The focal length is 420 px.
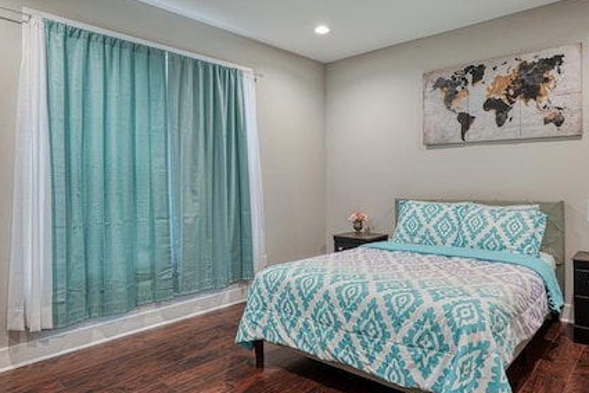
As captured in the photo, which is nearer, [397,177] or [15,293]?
[15,293]

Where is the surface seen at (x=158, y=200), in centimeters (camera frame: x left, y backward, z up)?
(117, -378, -3)

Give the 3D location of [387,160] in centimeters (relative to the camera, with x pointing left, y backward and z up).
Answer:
(-111, -482, 43)

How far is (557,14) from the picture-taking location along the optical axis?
11.3ft

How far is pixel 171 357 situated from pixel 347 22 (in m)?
3.34

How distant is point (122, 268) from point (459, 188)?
3241mm

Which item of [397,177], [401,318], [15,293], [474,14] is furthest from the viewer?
[397,177]

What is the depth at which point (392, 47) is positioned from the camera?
15.5ft

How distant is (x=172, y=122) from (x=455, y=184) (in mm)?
2854

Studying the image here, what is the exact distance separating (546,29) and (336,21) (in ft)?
6.36

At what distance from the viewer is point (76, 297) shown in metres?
3.33

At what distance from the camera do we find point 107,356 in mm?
3271

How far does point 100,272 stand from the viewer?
348cm

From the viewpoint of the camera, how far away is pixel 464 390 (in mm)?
1841

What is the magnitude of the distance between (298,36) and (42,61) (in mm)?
2391

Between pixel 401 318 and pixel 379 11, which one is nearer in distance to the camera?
pixel 401 318

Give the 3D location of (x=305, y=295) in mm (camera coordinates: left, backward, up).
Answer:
(-79, -2583, -607)

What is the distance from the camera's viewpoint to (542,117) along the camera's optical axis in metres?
3.53

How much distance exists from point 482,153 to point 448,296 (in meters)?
2.36

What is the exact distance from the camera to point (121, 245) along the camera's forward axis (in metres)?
3.55

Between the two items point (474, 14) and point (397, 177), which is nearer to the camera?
point (474, 14)

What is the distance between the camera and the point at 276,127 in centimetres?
486

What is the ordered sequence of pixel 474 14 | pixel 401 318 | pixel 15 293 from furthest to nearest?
pixel 474 14, pixel 15 293, pixel 401 318
